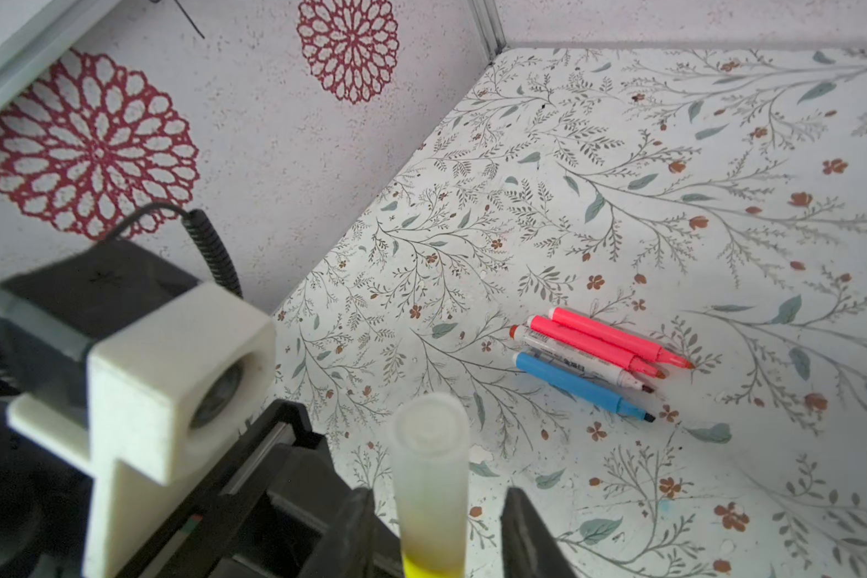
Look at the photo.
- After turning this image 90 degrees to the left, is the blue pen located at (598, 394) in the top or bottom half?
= top
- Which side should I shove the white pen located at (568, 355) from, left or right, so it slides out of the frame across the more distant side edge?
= right
